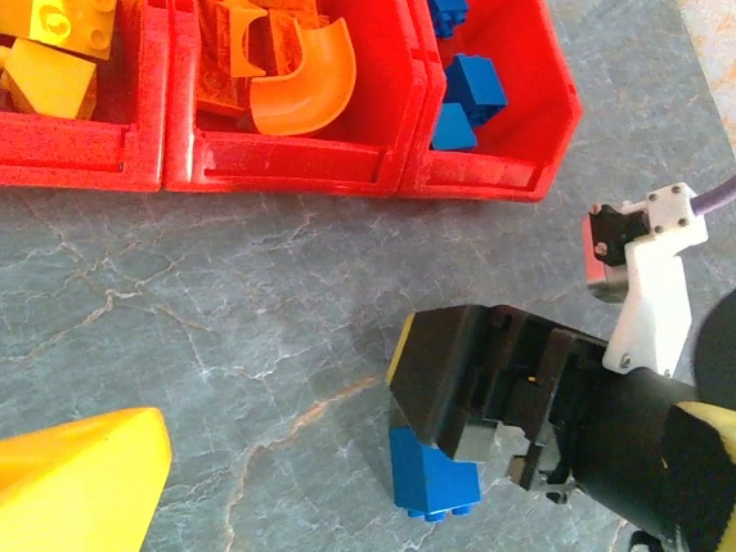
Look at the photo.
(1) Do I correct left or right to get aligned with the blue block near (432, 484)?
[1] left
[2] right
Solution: [2]
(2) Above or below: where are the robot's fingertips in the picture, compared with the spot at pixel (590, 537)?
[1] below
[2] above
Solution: [2]
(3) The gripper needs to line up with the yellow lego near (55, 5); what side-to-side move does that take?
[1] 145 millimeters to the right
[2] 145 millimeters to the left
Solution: [2]
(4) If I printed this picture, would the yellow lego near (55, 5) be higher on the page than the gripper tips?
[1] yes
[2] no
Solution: [1]
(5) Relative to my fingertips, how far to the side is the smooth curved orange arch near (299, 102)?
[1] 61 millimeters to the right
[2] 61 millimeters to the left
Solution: [2]
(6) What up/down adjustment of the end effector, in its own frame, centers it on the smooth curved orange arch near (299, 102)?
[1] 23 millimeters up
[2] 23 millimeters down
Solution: [1]
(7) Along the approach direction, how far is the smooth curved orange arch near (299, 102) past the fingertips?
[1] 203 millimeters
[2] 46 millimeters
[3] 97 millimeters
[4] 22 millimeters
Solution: [1]
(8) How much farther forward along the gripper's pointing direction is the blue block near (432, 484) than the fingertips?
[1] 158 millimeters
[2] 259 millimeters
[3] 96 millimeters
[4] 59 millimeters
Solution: [3]
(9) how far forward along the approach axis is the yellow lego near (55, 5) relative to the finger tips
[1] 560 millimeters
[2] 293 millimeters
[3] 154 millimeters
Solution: [3]
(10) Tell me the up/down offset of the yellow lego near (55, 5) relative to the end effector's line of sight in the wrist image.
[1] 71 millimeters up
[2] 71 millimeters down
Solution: [1]
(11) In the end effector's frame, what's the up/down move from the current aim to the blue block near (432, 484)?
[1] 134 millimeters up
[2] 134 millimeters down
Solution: [2]
